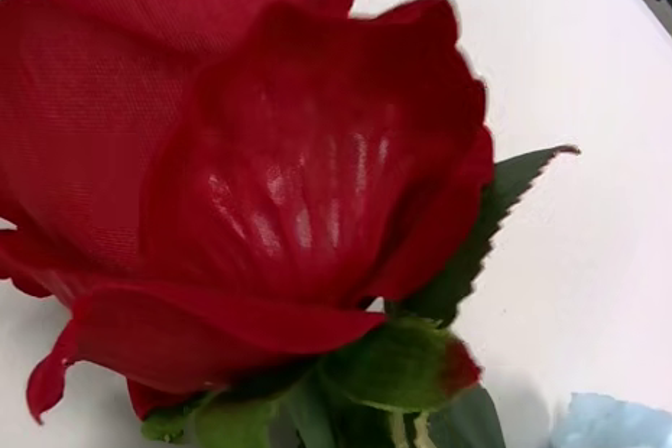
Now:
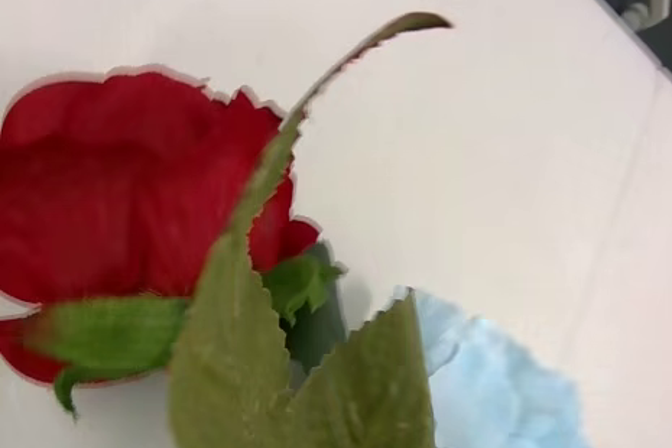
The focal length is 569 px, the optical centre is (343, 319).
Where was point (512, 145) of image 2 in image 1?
[666, 245]
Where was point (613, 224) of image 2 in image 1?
out of view
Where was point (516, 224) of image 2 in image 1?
out of view
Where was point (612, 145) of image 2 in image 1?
out of view
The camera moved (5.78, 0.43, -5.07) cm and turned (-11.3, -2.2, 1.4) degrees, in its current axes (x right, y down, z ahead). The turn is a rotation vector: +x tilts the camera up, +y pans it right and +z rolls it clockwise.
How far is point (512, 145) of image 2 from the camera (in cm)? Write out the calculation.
In image 1: (666, 245)
Lens distortion: small
Without the rotation = (666, 245) rotated by (11.3, 2.2, -1.4) degrees = (709, 114)
Parallax in x = 709 - 512 = 197 px
Pixels from centre = 709 - 343 = 366 px
Depth = (focal length × move right - pixels from centre × move ahead) / parallax = (569 × 5.78 - 366 × (-5.07)) / 197 = (3288.82 - (-1855.62)) / 197 = 5144.44 / 197 = 26.1 cm
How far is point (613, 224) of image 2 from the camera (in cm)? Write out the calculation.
In image 1: out of view, so can't triangulate
Depth ≈ 29.3 cm
